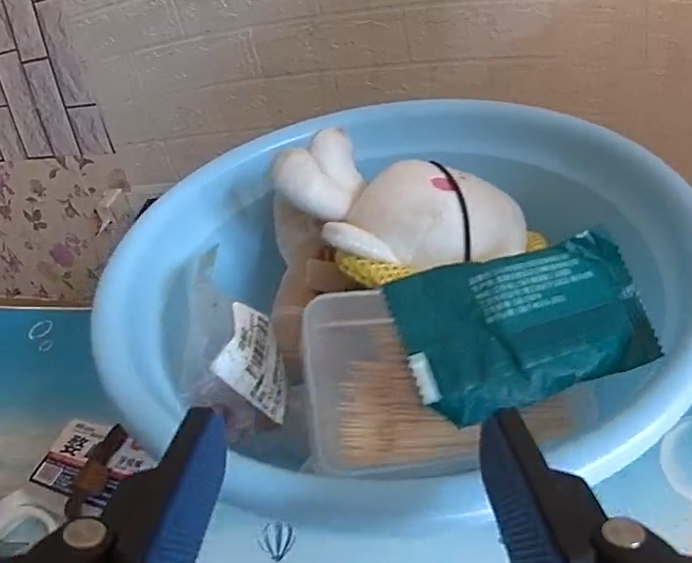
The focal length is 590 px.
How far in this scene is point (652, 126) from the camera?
650 mm

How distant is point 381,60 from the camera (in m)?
0.695

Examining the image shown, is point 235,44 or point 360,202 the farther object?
point 235,44

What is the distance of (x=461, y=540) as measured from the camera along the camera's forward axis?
0.713ft

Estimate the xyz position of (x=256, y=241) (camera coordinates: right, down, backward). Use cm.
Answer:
(-4.8, -2.2, -31.4)

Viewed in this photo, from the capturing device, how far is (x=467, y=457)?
6.41 inches

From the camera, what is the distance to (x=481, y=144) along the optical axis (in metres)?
0.312

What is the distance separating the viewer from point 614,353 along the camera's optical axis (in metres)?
0.174

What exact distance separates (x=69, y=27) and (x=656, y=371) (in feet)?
2.916

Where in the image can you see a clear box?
(350, 385)

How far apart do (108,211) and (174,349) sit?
2.491 feet

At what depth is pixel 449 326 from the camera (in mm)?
174

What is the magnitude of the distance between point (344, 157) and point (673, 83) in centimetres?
55.4

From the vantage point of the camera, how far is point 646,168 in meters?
0.236

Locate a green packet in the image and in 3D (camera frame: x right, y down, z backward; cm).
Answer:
[521,329], at (5.3, 1.5, -17.2)

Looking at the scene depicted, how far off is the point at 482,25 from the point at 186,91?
424mm

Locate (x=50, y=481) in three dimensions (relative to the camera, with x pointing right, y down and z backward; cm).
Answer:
(-13.8, 9.4, -23.8)

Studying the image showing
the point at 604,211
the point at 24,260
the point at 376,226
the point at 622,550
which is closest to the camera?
the point at 622,550

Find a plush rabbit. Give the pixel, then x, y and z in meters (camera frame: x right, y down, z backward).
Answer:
(427, 214), at (0.033, -0.026, -0.230)

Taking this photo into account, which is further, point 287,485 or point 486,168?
point 486,168
